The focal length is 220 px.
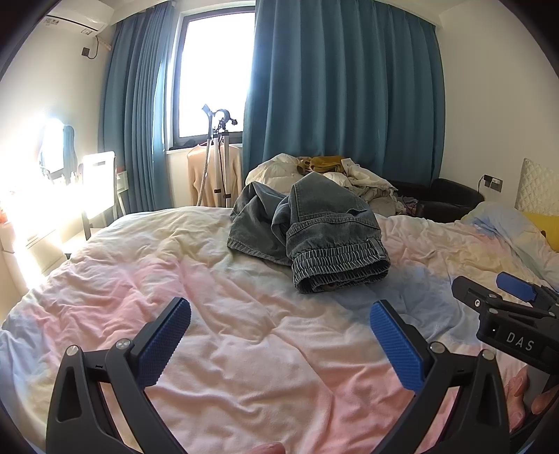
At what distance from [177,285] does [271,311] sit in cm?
16.4

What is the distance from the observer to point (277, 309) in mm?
318

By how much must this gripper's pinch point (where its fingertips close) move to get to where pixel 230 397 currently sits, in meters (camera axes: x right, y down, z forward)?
(-0.050, 0.132, 0.044)

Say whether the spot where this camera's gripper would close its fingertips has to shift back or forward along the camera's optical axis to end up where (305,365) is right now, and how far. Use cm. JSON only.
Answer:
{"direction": "forward", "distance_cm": 8.7}

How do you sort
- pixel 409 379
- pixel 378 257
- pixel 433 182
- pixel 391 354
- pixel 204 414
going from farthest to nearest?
pixel 433 182 → pixel 378 257 → pixel 204 414 → pixel 391 354 → pixel 409 379

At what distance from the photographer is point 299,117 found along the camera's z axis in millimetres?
1347

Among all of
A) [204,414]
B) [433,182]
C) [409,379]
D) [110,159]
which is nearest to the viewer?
[409,379]

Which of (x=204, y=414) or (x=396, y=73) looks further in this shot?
(x=396, y=73)

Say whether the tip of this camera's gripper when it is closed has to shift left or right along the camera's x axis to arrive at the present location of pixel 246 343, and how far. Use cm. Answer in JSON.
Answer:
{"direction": "left", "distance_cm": 4.1}

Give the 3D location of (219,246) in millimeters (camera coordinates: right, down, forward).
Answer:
(-129, 18, 456)

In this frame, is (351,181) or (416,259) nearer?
(416,259)

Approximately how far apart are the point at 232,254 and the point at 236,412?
31.8cm

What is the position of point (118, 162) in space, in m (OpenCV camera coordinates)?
(-1.351, -0.636, 1.349)

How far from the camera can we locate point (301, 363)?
221 millimetres

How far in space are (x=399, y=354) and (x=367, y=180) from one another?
1.166m

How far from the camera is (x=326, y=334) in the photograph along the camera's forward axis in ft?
0.875

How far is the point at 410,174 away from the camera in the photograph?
1.545 meters

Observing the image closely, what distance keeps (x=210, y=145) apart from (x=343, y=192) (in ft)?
3.605

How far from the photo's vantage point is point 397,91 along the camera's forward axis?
122.2 cm

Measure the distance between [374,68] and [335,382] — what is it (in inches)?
74.44

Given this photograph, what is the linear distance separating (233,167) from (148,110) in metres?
0.866

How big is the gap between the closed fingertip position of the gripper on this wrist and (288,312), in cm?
19.9

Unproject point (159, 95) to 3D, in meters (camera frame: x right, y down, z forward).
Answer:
(-0.934, -1.118, 1.203)

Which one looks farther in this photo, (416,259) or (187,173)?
(187,173)

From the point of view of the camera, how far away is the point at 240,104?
4.712 feet

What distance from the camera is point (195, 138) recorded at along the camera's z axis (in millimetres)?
1528

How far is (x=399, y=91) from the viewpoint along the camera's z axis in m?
1.218
